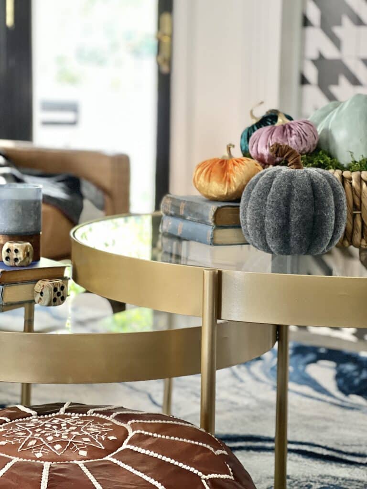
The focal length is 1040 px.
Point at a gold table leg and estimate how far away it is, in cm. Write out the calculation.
Position in the image: (209, 350)
Edges: (207, 431), (210, 270)
Size in the image = sqrt((210 - 207)**2 + (431 - 270)**2) = 161 px
Actual size ~ 23.5 cm
Depth = focal length * actual size / size in the image = 1040 * 23.5 / 161 = 151.8 cm
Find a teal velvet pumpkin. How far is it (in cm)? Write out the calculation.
Position in the image: (258, 124)
Edges: (240, 144), (277, 109)
Size in the image = sqrt((277 - 240)**2 + (144 - 109)**2) = 51 px
Actual size ~ 9.5 cm
Depth = focal length * actual size / size in the image = 1040 * 9.5 / 51 = 193.7 cm
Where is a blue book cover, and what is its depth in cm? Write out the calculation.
Position in the image: (201, 231)
Edges: (160, 224), (245, 240)
Size in the image = sqrt((245 - 160)**2 + (240 - 224)**2) = 86 px
Actual size ~ 14.7 cm
Depth = focal length * actual size / size in the image = 1040 * 14.7 / 86 = 177.8 cm
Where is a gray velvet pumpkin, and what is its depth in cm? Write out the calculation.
Position in the image: (292, 208)
Edges: (241, 202), (345, 215)
Size in the image = sqrt((345 - 241)**2 + (215 - 202)**2) = 105 px
Actual size ~ 16.1 cm
Depth = focal length * actual size / size in the image = 1040 * 16.1 / 105 = 159.5 cm
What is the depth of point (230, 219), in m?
1.760
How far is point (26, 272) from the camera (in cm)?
169.1
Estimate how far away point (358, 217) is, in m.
1.707
